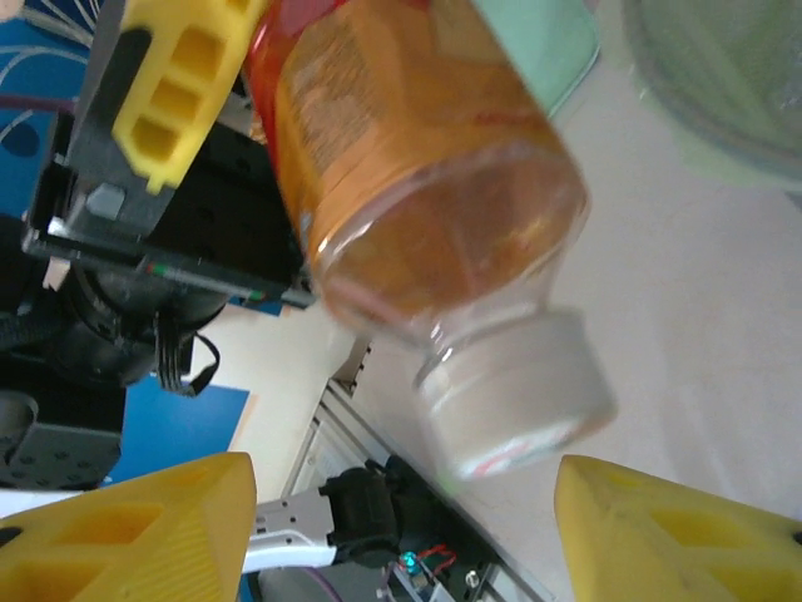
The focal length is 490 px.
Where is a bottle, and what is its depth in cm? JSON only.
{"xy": [432, 188], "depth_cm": 7.7}
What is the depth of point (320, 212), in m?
0.08
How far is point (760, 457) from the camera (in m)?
0.35
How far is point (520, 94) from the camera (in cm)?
8.5
